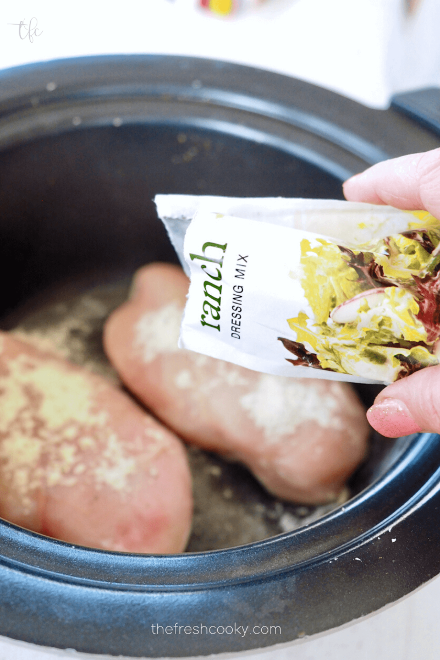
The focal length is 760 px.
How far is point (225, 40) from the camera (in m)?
0.48
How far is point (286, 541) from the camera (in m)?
0.28
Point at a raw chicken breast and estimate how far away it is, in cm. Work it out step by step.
Location: (235, 399)
Endpoints: (112, 315), (347, 476)
Size in the image = √((347 - 112)² + (476 - 315)²) = 285 px
Real size ≈ 15.5 cm
Distance from the camera = focal length × real size / size in the image = 760 × 15.5 / 285 = 41.3 cm
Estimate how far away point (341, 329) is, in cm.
28.8
